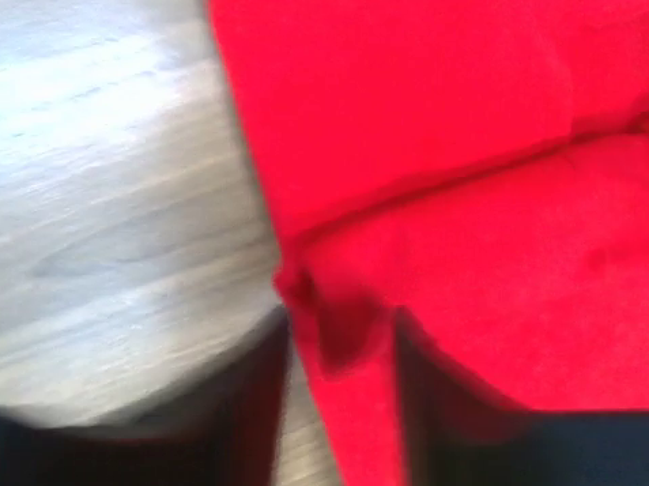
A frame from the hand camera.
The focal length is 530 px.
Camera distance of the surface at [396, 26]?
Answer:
150 millimeters
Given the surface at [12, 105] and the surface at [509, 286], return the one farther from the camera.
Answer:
the surface at [509, 286]
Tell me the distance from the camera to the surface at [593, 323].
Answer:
192 millimeters
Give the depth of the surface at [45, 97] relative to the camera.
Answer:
146 millimeters
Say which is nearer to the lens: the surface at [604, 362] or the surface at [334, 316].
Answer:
the surface at [334, 316]
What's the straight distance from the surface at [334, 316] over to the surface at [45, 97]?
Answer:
100 millimeters
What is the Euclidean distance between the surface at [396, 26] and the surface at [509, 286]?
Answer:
89 millimeters
